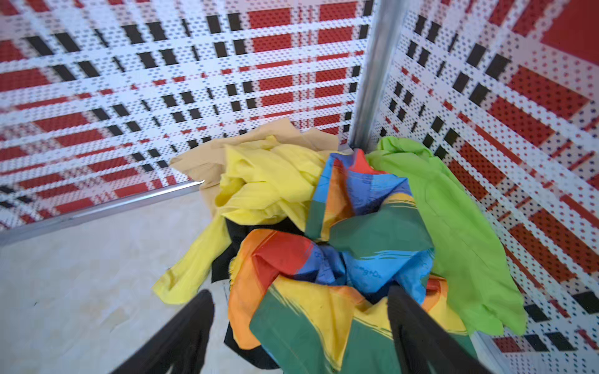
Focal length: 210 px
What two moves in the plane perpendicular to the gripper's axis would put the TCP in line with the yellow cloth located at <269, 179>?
left: 1.6 inches, then down: 1.4 inches
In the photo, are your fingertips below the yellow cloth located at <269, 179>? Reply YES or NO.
YES
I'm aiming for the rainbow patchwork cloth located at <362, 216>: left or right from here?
right
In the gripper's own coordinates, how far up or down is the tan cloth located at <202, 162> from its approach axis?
down: 3.1 inches
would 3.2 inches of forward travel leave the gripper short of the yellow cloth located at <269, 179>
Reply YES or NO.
YES
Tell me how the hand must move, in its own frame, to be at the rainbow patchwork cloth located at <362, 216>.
right: 2.7 inches, then down: 1.8 inches, then forward: 5.0 inches
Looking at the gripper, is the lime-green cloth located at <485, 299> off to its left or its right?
right
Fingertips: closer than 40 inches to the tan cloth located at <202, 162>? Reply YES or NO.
YES
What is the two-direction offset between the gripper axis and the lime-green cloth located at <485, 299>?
right: 8.2 inches, then down: 5.1 inches
